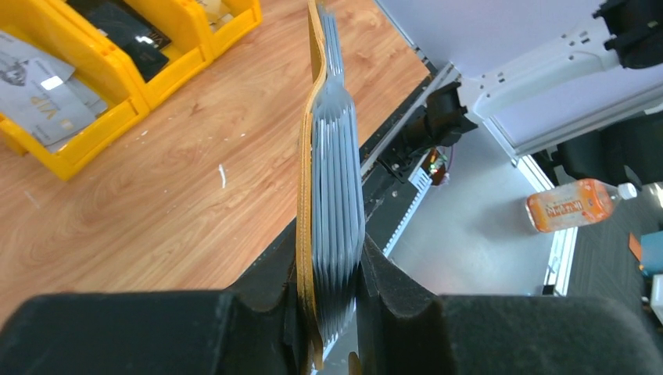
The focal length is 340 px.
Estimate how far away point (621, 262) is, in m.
2.93
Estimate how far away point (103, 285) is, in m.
0.35
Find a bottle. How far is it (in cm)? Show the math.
Location: (578, 203)
Edge pixels: (577, 180), (588, 224)
Size in pixels = sqrt((588 - 577)**2 + (224 - 180)**2) = 45 px
Physical size ~ 9.9 cm
Depth = focal length * physical size / size in pixels = 340 * 9.9 / 45 = 74.8 cm
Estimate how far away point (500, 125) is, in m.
0.86
